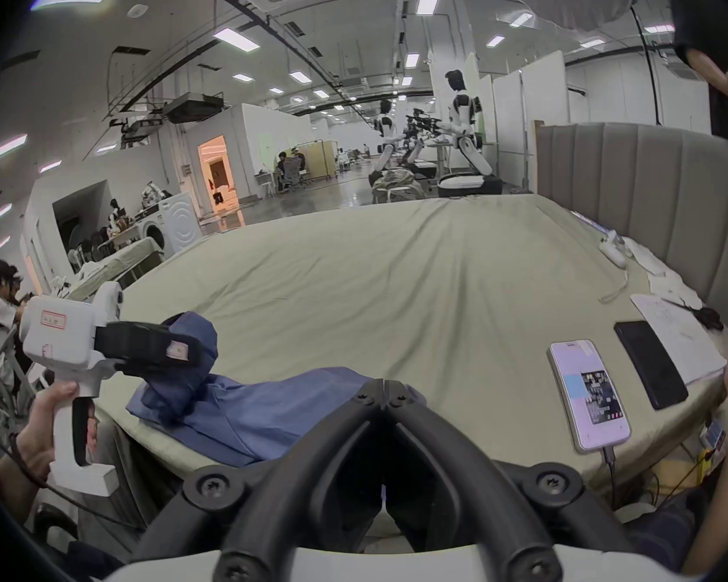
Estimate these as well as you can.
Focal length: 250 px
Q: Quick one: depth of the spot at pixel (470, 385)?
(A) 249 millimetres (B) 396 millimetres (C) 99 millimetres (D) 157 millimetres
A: A
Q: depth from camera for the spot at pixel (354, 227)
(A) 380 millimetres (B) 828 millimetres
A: B
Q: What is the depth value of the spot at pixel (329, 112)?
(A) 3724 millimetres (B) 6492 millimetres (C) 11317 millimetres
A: B
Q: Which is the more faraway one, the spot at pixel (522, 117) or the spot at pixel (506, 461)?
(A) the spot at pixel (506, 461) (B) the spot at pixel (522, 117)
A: B
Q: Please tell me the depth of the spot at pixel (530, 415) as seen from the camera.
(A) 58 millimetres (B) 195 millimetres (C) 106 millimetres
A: B
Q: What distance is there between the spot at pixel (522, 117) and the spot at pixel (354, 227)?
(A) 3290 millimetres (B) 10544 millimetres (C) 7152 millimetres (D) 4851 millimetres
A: A
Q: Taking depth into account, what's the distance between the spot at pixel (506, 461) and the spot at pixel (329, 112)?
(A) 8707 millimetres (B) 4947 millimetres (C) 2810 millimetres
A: A
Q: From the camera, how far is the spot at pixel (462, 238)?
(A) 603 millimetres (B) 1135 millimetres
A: A
